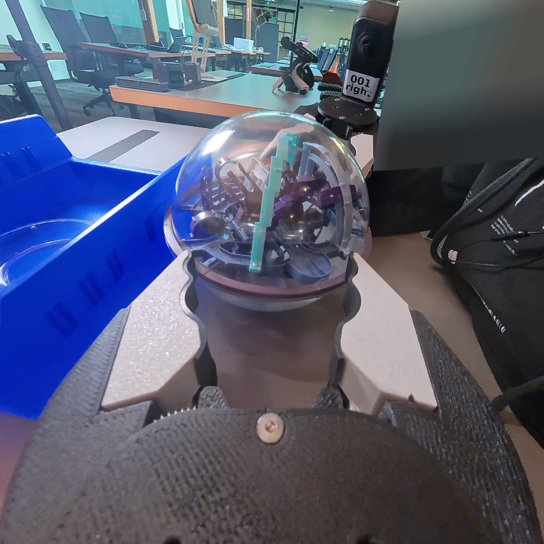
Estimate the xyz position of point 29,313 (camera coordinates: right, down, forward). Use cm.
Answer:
(-11.4, 1.9, 10.7)

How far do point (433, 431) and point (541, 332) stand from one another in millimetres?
215

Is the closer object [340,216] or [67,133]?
[340,216]

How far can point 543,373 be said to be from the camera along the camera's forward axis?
0.567ft

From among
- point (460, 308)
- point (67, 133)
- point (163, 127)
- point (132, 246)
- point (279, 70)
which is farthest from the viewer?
point (279, 70)

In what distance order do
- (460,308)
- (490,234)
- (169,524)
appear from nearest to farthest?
(169,524) → (490,234) → (460,308)

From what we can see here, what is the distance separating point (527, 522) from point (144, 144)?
684mm

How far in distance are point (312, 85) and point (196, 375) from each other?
1.45 meters

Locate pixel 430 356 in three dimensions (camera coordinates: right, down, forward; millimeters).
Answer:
(49, 26, 71)

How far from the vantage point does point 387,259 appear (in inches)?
12.04

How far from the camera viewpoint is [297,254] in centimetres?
12.9

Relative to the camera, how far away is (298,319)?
22.2 cm

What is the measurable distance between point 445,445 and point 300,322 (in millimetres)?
169

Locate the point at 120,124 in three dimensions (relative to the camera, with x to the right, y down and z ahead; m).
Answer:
(-0.409, -0.398, 0.617)

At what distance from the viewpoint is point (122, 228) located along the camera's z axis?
0.16m

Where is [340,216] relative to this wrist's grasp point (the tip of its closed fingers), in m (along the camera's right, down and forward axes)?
(0.041, -0.019, -0.016)

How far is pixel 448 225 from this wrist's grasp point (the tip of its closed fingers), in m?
0.24

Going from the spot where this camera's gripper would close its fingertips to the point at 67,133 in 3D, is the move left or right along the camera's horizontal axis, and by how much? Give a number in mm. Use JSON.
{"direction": "left", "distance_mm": 479}

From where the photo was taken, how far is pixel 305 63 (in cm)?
91.0

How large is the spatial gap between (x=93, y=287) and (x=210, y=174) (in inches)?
4.05

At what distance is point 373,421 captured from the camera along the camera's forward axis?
5.1 cm

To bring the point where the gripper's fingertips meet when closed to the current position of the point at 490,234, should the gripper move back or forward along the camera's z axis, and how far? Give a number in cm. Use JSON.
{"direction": "forward", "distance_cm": 7.9}

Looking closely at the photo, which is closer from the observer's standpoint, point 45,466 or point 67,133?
point 45,466

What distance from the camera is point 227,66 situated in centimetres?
479.6

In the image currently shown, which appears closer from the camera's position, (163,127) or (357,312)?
(357,312)

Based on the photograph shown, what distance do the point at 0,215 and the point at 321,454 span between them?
0.38 m

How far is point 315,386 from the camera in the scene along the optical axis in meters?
0.18
